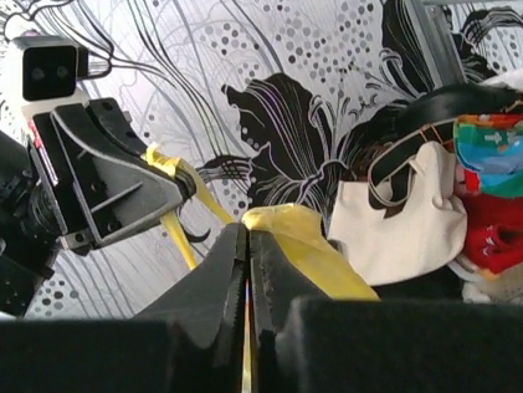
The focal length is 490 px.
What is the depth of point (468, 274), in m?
0.725
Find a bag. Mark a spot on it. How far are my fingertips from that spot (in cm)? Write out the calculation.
Where the fingertips would meet: pixel (245, 230), depth: about 14.9 cm
Bag: pixel (426, 120), depth: about 83.7 cm
Forward = object depth - fingertip depth = 83.7 - 14.9 = 68.8 cm
Right of the fingertips: about 31.5 cm
Down from the fingertips: about -10.7 cm
Distance = sqrt(forward^2 + right^2 + down^2) = sqrt(68.8^2 + 31.5^2 + (-10.7)^2) = 76.4 cm
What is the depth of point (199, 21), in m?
0.800
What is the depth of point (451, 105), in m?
0.813
